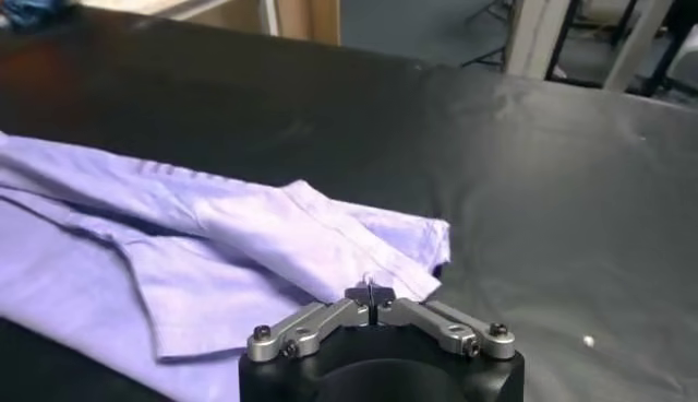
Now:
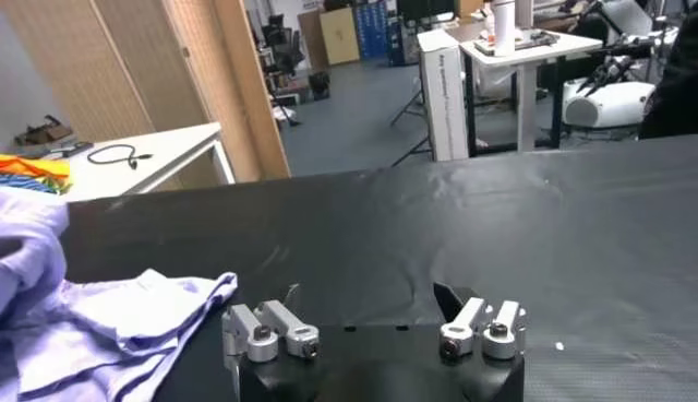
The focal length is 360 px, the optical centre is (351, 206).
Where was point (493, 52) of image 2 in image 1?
out of view
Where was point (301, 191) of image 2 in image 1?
[344, 65]
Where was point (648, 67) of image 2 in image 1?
out of view
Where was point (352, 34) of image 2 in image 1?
out of view
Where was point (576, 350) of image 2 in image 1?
[607, 352]
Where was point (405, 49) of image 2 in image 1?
out of view
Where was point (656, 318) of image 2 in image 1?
out of view
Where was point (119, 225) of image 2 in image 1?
[139, 48]
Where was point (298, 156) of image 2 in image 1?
[354, 30]
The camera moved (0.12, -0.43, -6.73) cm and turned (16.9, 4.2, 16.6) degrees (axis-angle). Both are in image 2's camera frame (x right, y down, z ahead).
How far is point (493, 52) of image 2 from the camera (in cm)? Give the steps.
Same point in image 1: out of view, so can't triangulate
Depth by eye ~ 129.9 cm
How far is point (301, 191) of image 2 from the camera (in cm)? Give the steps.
Same point in image 1: (344, 65)
Lens distortion: small
With the camera's turn undone = (344, 65) rotated by (-16.9, -4.2, -16.6) degrees = (296, 187)
Shift in x = 296 - 301 = -5 px, too small to triangulate
Depth by eye ~ 63.7 cm
